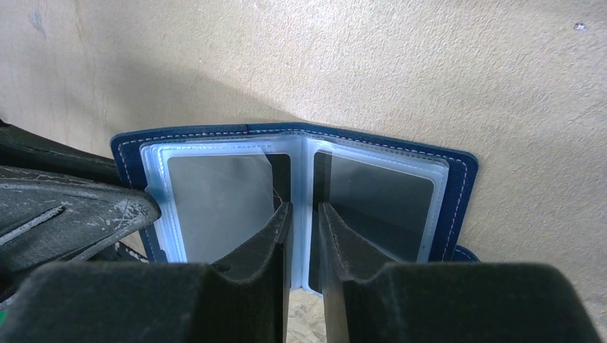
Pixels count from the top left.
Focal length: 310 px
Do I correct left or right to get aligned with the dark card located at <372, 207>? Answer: right
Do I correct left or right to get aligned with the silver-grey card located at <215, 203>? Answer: left
